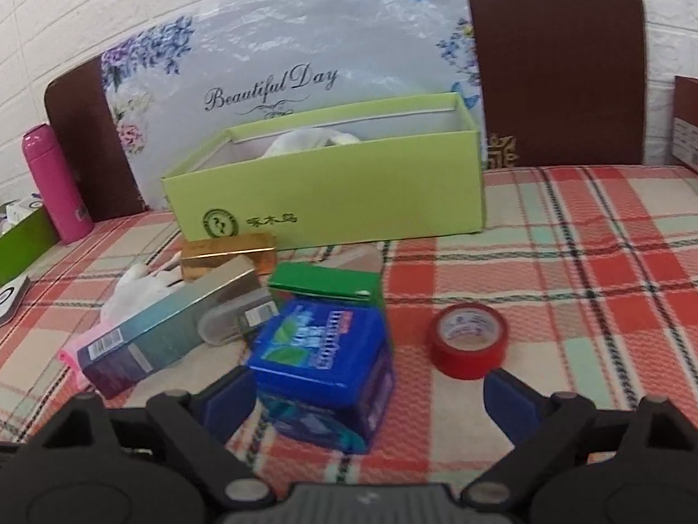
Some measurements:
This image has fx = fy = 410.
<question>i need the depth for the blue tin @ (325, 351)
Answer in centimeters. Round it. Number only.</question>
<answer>18</answer>
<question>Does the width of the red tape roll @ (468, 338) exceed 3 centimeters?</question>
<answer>yes</answer>
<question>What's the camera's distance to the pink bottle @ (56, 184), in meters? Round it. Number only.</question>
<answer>0.49</answer>
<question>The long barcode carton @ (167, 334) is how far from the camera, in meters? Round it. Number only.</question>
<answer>0.26</answer>
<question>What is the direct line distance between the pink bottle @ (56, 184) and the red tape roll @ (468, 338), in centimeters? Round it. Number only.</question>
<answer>62</answer>
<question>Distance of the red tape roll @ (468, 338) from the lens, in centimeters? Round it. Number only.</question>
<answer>22</answer>
